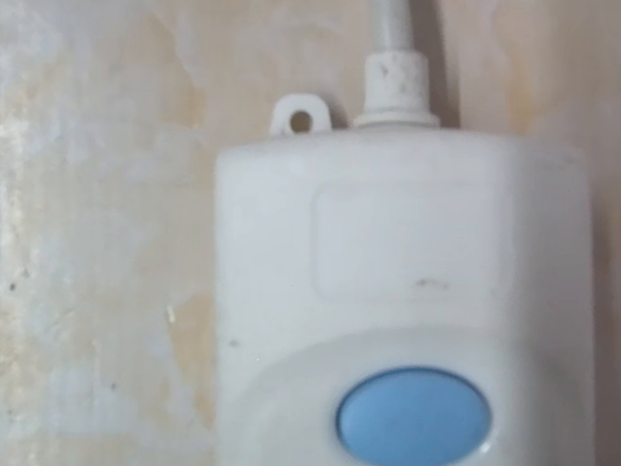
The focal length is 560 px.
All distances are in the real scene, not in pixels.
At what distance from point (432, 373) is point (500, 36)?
0.064 meters

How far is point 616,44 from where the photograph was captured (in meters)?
0.100

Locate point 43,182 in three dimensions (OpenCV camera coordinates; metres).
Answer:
(-0.044, -0.008, 0.104)

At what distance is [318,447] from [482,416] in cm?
2.0

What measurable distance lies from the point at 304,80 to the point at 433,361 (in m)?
0.055

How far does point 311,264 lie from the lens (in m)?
0.070

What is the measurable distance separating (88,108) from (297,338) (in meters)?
0.058

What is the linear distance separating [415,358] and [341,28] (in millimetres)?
60

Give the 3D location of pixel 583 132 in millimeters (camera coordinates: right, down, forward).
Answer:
(52, -18, 101)

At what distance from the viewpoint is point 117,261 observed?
103mm

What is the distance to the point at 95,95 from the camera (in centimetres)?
10.3

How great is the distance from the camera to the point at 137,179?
0.103 meters

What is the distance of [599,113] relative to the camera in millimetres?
100

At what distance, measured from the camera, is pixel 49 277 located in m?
0.104

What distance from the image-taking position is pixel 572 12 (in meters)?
0.100

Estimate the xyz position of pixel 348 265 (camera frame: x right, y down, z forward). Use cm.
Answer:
(0.5, 0.4, 6.9)

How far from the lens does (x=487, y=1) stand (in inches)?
3.97

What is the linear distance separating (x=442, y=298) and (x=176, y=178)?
55 mm
